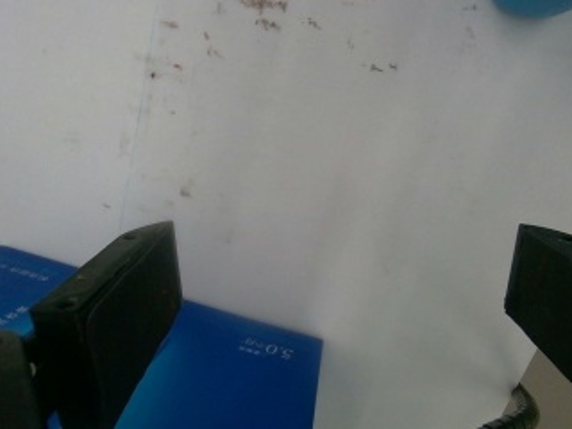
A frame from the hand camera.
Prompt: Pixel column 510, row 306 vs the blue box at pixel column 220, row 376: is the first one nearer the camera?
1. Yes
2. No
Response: 1. Yes

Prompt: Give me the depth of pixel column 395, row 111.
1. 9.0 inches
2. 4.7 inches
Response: 1. 9.0 inches

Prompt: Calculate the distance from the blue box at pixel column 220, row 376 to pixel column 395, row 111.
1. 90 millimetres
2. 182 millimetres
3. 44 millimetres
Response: 2. 182 millimetres

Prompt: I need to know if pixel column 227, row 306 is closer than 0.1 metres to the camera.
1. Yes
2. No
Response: 2. No

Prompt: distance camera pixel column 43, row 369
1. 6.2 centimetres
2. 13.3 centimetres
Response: 1. 6.2 centimetres

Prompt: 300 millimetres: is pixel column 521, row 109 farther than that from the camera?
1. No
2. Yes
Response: 1. No

